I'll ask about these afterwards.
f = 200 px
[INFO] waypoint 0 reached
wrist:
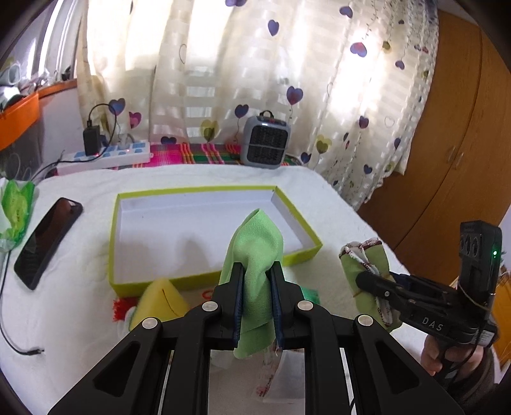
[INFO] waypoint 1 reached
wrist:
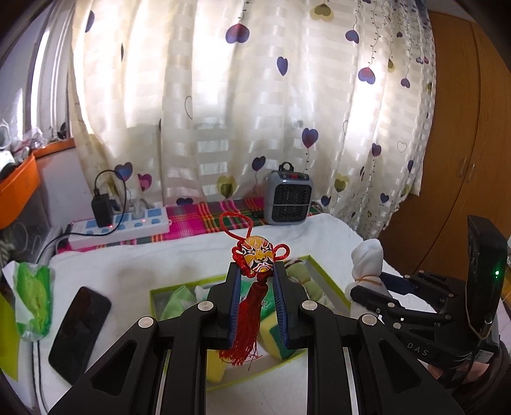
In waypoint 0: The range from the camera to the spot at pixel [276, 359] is 0.169 m.
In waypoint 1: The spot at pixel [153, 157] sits 0.405 m from the camera.
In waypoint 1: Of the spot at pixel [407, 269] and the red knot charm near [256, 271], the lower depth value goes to the red knot charm near [256, 271].
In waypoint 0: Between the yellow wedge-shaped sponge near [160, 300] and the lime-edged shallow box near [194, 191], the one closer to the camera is the yellow wedge-shaped sponge.
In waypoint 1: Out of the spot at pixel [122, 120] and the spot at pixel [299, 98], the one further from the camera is the spot at pixel [299, 98].
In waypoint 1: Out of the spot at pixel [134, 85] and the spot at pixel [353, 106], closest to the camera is the spot at pixel [134, 85].
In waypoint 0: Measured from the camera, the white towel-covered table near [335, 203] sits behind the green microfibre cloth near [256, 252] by 0.341 m.
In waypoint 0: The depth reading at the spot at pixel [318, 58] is 0.427 m.
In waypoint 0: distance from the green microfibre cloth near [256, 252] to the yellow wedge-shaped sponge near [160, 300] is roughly 0.097 m
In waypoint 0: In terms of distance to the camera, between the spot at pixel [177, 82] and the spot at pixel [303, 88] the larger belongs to the spot at pixel [303, 88].
